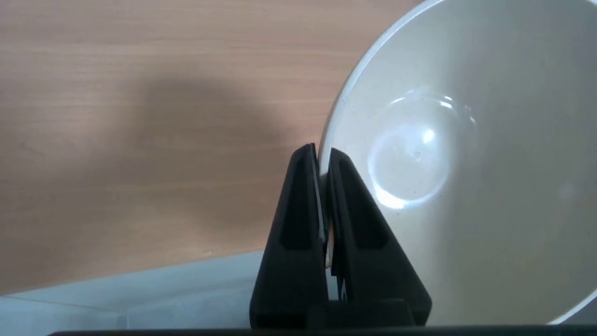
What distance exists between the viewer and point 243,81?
32.5cm

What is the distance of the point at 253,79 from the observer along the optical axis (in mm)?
328

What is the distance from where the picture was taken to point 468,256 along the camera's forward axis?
16.6cm

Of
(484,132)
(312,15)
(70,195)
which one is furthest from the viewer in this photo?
(312,15)

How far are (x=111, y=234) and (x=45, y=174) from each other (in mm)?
73

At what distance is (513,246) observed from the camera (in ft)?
0.533

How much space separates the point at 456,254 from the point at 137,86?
300mm

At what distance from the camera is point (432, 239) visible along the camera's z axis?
172mm

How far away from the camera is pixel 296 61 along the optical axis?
35.3cm

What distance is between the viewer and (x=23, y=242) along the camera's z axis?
0.720 ft

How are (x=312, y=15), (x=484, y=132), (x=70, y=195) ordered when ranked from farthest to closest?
(x=312, y=15) > (x=70, y=195) > (x=484, y=132)

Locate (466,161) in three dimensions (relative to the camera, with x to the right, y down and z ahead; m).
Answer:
(0.097, -0.006, 0.174)

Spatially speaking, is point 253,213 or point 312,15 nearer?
point 253,213

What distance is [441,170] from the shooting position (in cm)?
17.4

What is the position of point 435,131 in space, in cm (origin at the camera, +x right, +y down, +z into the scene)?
(7.6, -2.3, 16.9)

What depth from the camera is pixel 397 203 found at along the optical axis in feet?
0.563

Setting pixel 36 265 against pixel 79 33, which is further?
pixel 79 33

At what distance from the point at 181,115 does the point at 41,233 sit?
0.472 ft

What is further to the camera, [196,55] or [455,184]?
[196,55]

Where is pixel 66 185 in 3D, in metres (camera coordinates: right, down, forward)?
(-0.184, 0.010, 0.241)

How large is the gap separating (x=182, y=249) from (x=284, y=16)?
0.305 metres

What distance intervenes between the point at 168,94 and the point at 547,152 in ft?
0.981

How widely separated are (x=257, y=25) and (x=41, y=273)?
321mm
